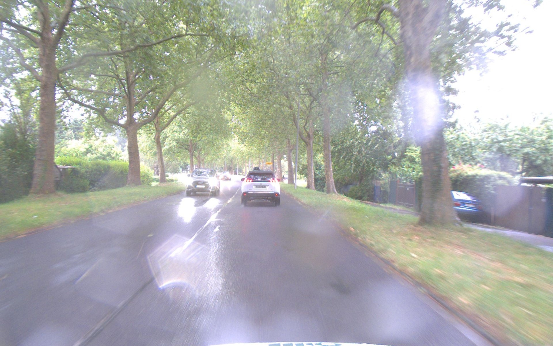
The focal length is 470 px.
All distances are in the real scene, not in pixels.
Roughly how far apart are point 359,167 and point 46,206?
3101 centimetres

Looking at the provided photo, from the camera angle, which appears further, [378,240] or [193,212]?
[193,212]

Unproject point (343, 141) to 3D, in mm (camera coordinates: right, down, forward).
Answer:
(5712, -2485, 42346)

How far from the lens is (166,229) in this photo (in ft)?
38.9

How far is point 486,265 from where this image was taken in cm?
710

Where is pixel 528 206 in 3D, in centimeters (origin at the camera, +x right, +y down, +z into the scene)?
(1027, 141, 1927)

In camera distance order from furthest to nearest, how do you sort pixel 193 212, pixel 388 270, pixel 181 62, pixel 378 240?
pixel 181 62 → pixel 193 212 → pixel 378 240 → pixel 388 270

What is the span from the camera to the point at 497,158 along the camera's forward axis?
28021 mm

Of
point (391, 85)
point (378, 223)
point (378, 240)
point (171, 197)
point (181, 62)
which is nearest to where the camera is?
point (378, 240)

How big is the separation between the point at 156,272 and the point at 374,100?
67.6 feet

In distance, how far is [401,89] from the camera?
17.4 m

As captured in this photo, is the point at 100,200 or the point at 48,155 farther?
the point at 48,155

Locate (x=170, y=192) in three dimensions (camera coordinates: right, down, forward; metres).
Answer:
(-6.72, 1.29, 28.37)

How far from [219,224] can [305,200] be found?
35.8 feet

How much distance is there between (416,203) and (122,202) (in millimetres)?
21596

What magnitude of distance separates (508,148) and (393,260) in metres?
22.4

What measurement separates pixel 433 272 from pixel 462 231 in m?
5.45

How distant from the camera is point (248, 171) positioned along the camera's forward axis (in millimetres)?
20290

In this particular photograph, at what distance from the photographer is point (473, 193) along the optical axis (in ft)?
77.3

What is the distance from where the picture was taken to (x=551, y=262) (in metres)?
8.23

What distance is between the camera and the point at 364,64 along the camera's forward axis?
22.0 metres

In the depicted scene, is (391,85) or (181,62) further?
(181,62)

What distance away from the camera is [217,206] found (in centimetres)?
1915
